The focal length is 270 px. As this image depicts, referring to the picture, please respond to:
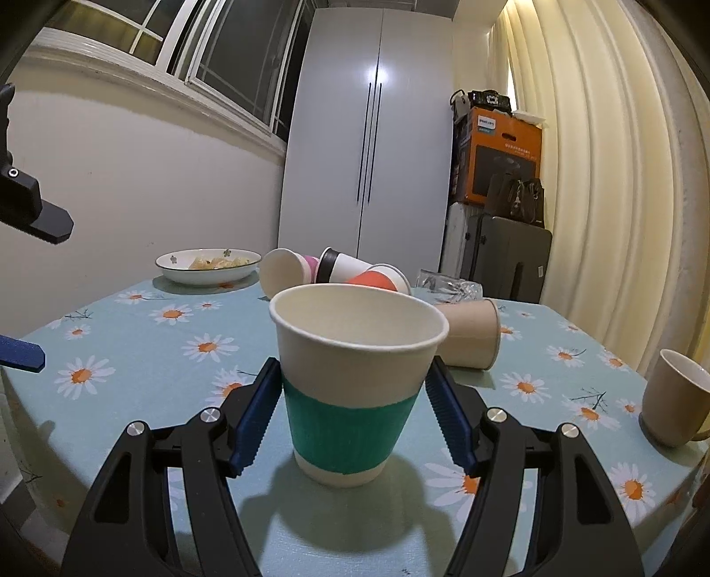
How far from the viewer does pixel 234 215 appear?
113.2cm

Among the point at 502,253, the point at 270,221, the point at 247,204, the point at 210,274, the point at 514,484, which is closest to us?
the point at 514,484

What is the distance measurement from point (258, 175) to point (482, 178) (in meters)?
1.156

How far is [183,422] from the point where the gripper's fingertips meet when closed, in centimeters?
11.8

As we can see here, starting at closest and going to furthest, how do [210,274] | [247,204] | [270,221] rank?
[210,274] < [247,204] < [270,221]

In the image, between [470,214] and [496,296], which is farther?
[470,214]

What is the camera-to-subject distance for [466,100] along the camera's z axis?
113.5cm

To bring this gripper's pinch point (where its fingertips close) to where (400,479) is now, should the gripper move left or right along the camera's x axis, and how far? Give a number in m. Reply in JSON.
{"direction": "right", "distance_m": 0.026}

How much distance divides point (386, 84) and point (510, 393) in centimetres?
177.4

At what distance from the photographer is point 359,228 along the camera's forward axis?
157.6 centimetres

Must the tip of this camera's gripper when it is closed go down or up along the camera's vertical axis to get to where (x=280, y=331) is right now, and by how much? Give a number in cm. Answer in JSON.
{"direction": "up", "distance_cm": 2.4}

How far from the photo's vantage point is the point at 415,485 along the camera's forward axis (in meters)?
0.118

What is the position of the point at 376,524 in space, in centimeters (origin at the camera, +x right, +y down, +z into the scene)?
(1.2, 10.7, 9.3)

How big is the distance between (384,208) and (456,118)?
736 mm

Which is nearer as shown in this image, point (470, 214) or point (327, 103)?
point (470, 214)

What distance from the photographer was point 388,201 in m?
1.518

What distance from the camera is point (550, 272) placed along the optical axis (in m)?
1.011

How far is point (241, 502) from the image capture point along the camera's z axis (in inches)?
3.73

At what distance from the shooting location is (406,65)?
1249mm

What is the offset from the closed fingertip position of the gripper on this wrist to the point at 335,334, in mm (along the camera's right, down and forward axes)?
(-9, -16, 11)

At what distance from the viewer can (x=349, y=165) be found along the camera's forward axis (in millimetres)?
1479

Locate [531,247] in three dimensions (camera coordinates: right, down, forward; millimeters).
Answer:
(806, -210, 1017)

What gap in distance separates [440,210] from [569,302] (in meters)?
0.905

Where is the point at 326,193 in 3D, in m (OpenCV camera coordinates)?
(-0.148, -0.598, 1.537)

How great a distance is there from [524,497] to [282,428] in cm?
15.4

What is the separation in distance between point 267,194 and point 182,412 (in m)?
1.492

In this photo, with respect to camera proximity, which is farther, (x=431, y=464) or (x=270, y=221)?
(x=270, y=221)
